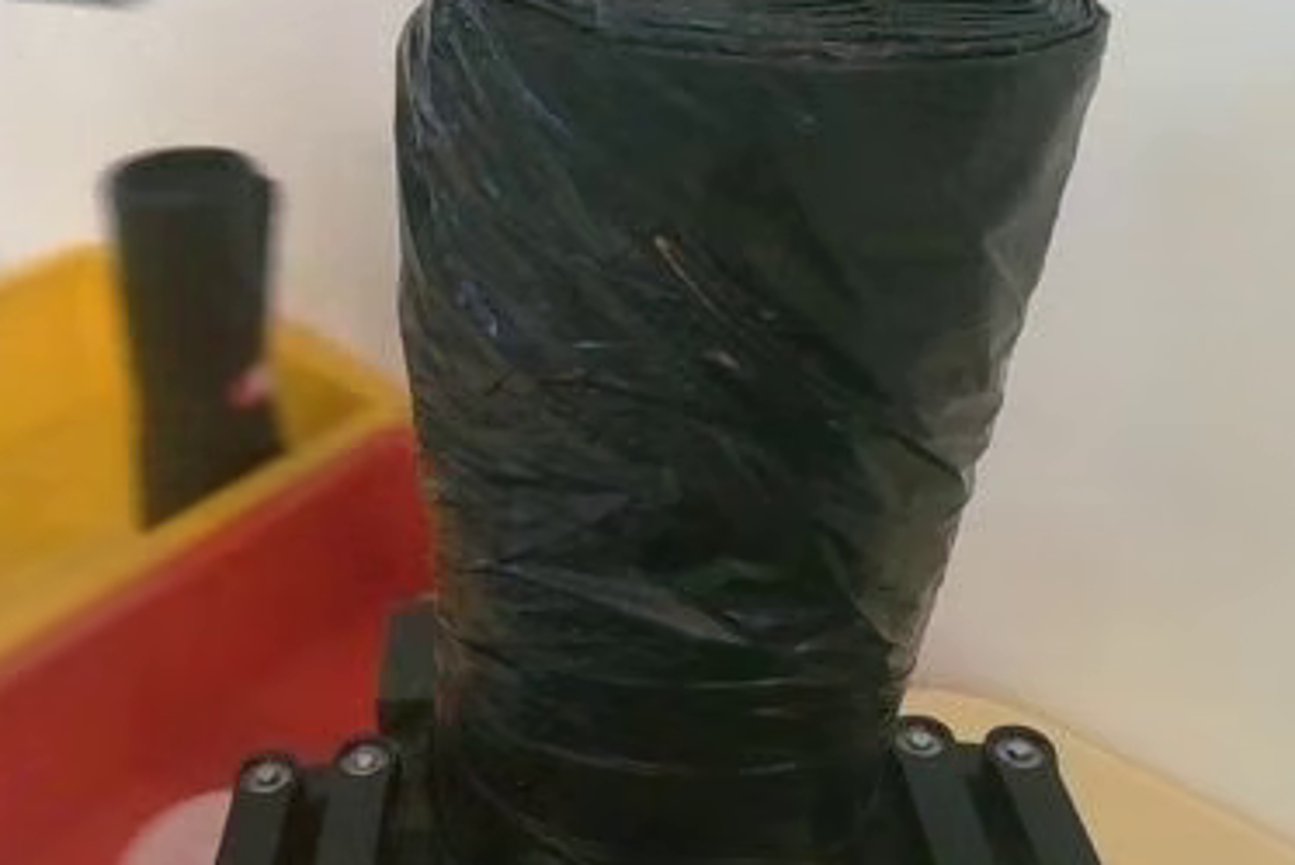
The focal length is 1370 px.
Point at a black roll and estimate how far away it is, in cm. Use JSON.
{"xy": [737, 151], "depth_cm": 8.6}
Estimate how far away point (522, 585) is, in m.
0.114
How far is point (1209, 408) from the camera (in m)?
0.317
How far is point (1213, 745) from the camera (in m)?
0.353
